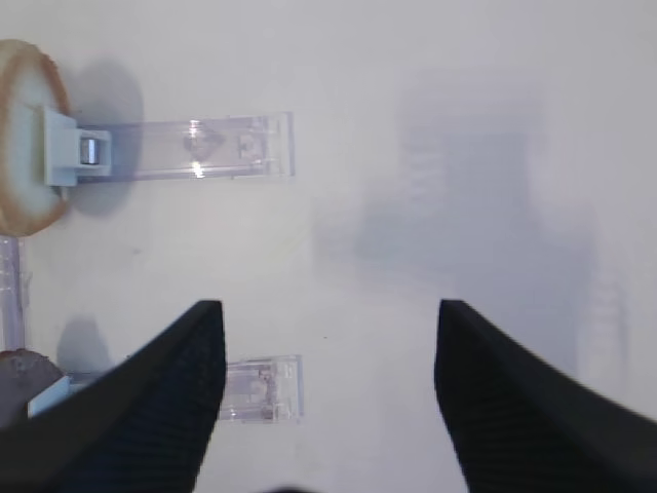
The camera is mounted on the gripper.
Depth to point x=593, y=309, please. Around 30.2 cm
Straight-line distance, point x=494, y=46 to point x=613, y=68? Around 6.9 cm
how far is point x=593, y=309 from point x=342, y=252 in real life Around 15.4 cm
